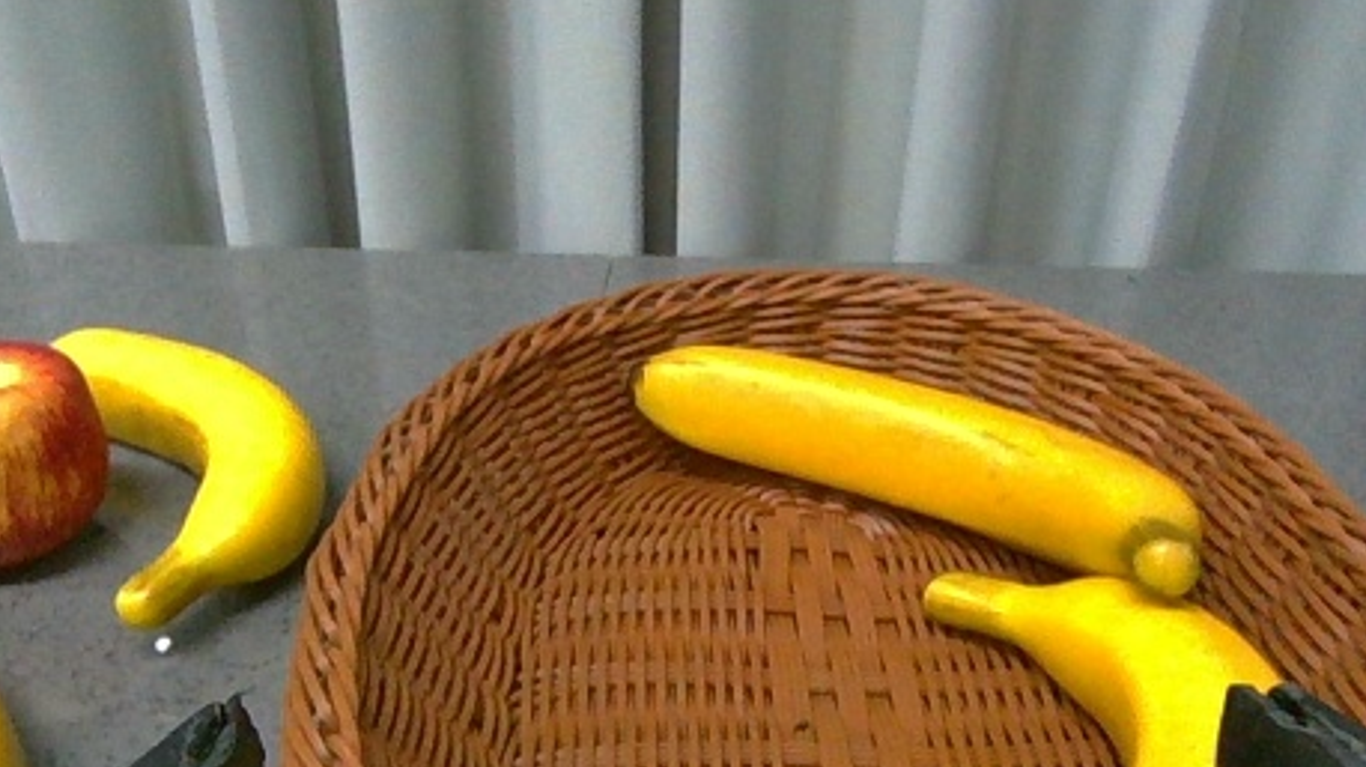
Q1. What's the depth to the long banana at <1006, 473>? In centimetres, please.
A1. Along the camera's viewing axis, the long banana at <1006, 473> is 34.3cm out.

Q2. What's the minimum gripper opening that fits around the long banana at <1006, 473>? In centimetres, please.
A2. The span of the long banana at <1006, 473> from edge to edge is 3.7cm.

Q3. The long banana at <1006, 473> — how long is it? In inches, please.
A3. The physical length of the long banana at <1006, 473> comes to roughly 6.8in.

